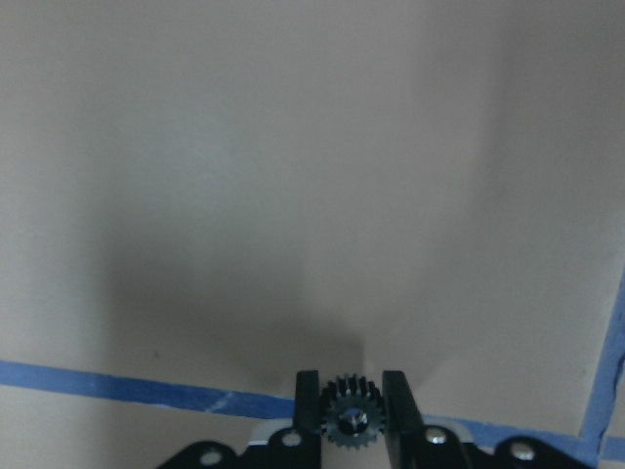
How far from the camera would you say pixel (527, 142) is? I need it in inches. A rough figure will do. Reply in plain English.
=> The distance from the camera to pixel (527, 142) is 6 inches.
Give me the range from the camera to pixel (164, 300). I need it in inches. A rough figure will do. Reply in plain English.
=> The depth at pixel (164, 300) is 6 inches.
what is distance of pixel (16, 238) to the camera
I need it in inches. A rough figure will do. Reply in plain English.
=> The estimated depth of pixel (16, 238) from the camera is 6 inches.
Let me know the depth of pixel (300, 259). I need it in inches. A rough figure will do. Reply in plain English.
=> Pixel (300, 259) has a depth from the camera of 6 inches.
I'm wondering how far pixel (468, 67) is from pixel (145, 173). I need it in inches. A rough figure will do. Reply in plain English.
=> The Euclidean distance from pixel (145, 173) to pixel (468, 67) measures 4 inches.
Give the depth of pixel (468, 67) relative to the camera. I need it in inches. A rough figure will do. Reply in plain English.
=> Pixel (468, 67) lies at roughly 6 inches from the camera.
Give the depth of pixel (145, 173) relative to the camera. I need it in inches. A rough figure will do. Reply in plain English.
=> The z-distance from the camera to pixel (145, 173) is 6 inches.
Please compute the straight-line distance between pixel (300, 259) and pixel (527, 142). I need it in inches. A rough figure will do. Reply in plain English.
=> As the crow flies, pixel (300, 259) to pixel (527, 142) is 3 inches.
